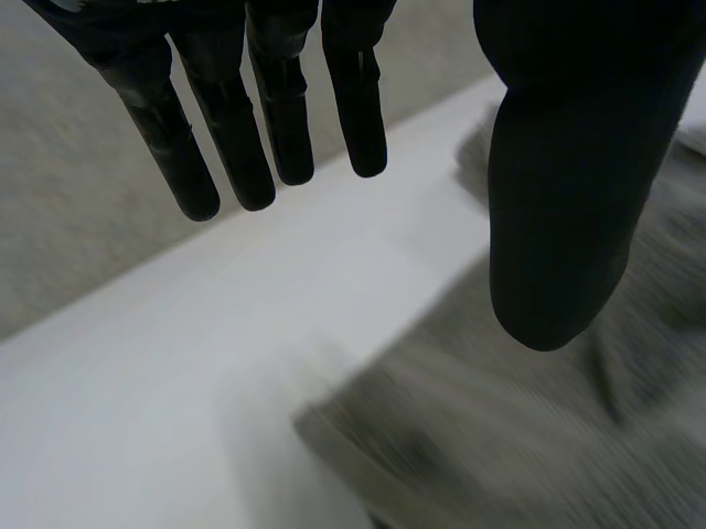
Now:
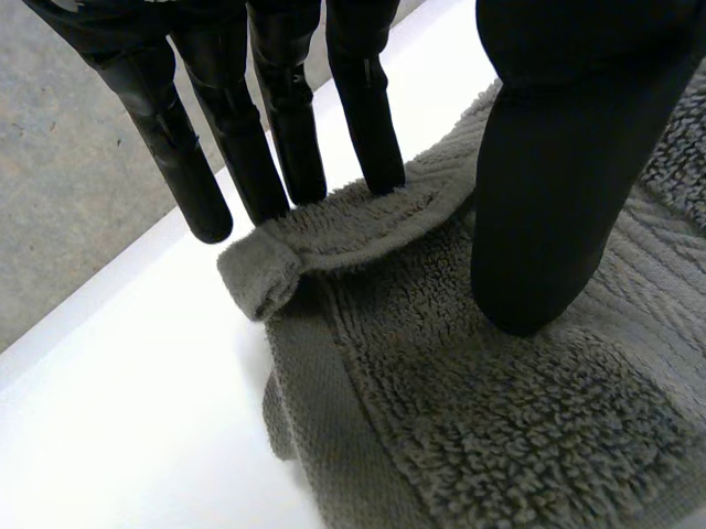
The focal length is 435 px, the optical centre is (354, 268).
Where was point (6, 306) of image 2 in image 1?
[12, 308]
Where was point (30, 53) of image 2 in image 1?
[79, 129]
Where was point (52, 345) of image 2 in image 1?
[44, 351]
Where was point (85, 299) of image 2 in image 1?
[76, 317]
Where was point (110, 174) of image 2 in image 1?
[117, 222]
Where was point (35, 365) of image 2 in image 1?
[29, 365]
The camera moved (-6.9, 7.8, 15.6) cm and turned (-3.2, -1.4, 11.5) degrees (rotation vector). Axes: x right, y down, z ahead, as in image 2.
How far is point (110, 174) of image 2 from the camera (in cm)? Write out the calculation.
Same point in image 1: (117, 222)
Lens distortion: small
Corrected for the turn = (117, 222) rotated by (3.2, 1.4, -11.5) degrees = (123, 245)
Parallax in y = 245 - 174 = 71 px
Pixels from centre = 245 - 268 = -23 px
Depth = (focal length · move down - pixels from centre · move ahead) / parallax = (435 · 7.8 - (-23) · 15.6) / 71 = (3393 - (-358.8)) / 71 = 3751.8 / 71 = 52.8 cm
